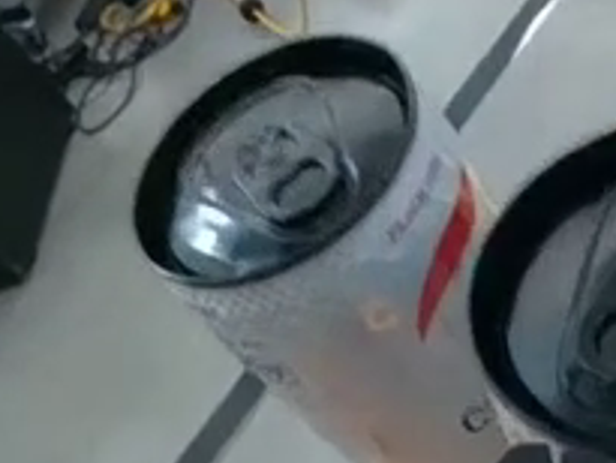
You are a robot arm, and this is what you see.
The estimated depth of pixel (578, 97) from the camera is 1.9 meters.
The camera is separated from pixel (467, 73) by 2.1 meters.
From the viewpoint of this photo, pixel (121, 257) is 2.2 meters away.
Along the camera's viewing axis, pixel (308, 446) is 1.6 meters out.
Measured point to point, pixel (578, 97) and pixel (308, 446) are 0.8 meters apart.
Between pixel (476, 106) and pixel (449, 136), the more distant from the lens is pixel (476, 106).
